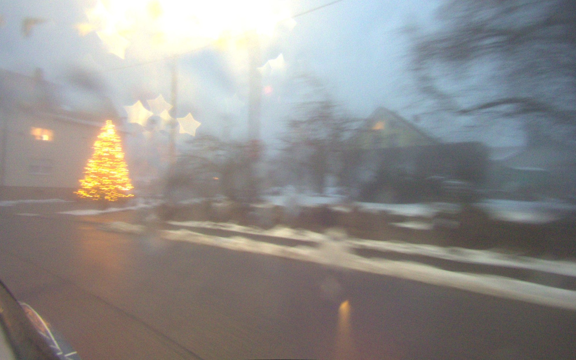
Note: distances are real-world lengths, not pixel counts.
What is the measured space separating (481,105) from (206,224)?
9.72m

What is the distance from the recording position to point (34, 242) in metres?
7.63

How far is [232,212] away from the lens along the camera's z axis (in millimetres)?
10400

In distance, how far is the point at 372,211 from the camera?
23.9 ft

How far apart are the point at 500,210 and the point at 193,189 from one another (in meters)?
12.1

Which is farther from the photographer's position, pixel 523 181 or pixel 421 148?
pixel 421 148

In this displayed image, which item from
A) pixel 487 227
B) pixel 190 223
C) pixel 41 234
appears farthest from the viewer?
pixel 190 223

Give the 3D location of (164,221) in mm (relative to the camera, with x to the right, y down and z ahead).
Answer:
(-4647, 1629, 11718)

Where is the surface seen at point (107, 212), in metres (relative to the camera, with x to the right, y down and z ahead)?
(-9.76, 1.79, 16.57)

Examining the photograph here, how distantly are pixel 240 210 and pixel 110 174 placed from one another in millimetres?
12549

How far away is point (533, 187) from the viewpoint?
5770 millimetres

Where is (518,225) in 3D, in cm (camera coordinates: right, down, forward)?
(425, 82, 542)

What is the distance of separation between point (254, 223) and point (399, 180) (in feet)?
22.1

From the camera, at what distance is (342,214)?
310 inches

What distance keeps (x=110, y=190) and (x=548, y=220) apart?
65.7 ft

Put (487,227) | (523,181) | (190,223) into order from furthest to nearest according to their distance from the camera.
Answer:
(190,223) > (523,181) > (487,227)

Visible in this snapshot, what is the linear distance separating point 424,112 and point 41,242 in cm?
1187

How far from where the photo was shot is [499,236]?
557 cm

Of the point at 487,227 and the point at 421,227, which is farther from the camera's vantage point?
the point at 421,227

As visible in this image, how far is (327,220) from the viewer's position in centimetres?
803

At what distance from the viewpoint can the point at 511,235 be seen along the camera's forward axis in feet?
18.0

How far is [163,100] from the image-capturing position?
6.59ft

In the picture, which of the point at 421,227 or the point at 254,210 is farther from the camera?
the point at 254,210
